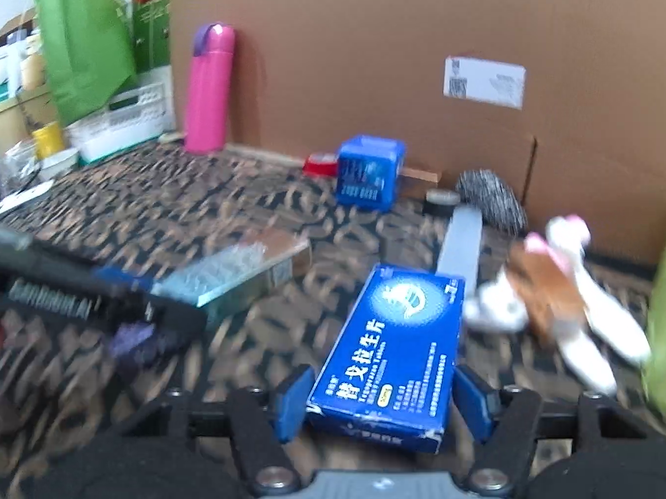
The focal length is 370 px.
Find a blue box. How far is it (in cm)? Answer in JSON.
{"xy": [384, 380], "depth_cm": 13.7}
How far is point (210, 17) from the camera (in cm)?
42.4
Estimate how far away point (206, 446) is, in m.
0.13
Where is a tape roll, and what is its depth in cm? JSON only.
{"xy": [439, 200], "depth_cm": 33.3}
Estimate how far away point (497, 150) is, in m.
0.33
